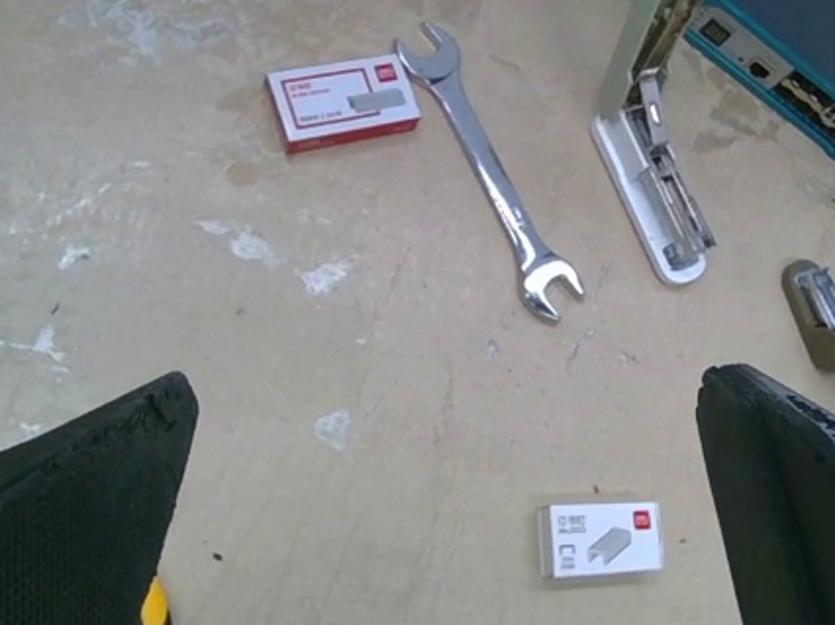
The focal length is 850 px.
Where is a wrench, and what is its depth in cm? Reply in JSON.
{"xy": [438, 69], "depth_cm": 44.6}
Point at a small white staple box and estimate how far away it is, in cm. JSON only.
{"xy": [343, 102], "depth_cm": 40.9}
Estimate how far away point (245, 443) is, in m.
0.355
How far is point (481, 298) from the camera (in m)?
0.416
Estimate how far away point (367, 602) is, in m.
0.352
